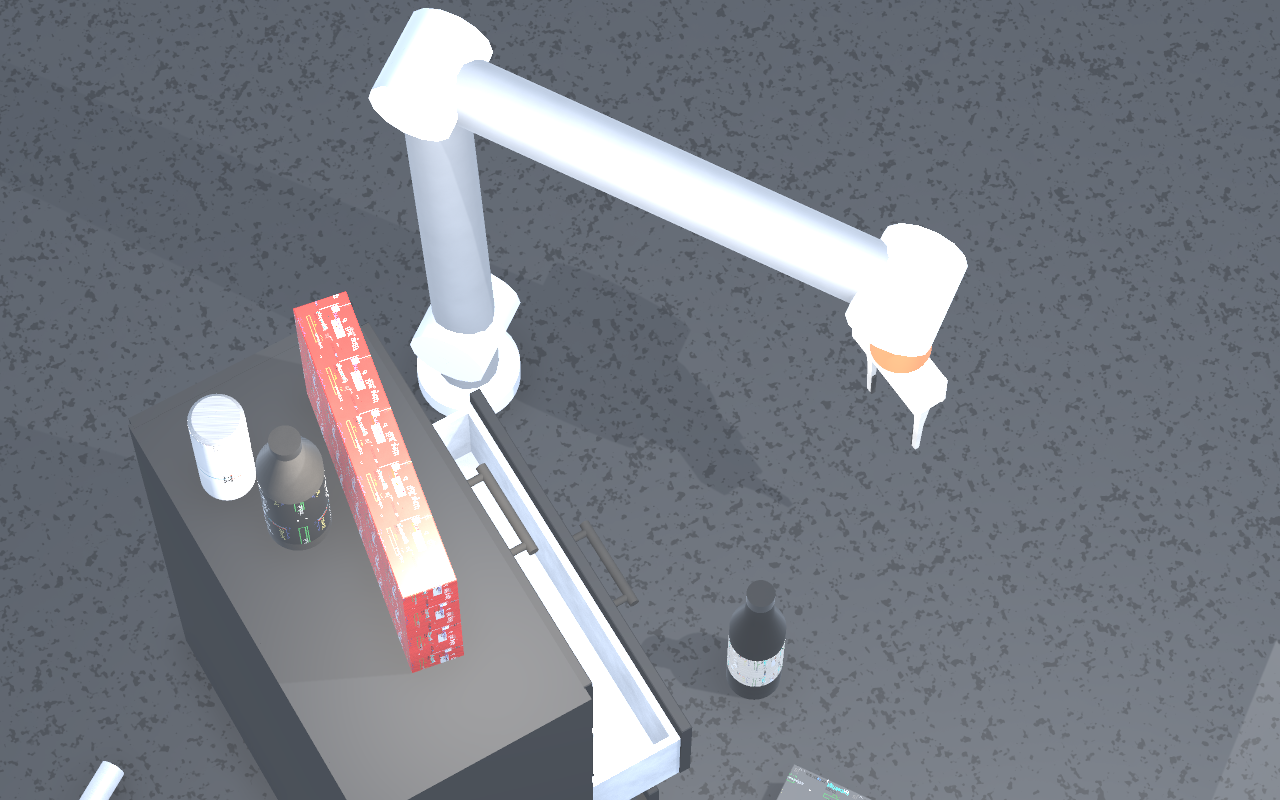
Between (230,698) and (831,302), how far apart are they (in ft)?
2.745

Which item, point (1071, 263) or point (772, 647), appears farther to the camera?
point (1071, 263)

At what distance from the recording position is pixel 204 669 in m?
4.212

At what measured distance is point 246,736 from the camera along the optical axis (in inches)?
163.23

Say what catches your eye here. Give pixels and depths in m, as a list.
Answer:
- bottle (756, 644): 4.084 m
- box (379, 482): 3.509 m

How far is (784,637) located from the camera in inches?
161.63

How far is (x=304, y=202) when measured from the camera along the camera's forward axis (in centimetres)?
447.2

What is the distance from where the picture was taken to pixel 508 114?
3742mm

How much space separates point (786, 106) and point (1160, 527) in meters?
0.667

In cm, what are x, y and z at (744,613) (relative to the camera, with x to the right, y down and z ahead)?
(10.9, 22.2, 406.6)

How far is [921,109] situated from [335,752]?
4.249ft

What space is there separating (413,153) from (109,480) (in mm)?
666

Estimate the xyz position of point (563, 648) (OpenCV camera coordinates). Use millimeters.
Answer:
(-72, 233, 3656)

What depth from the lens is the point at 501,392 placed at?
4.334 m

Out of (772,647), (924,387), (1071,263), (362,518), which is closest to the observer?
(362,518)

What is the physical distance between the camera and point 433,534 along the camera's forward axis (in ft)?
11.443

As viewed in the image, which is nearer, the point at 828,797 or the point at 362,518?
the point at 362,518

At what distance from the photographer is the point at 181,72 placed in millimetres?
4543
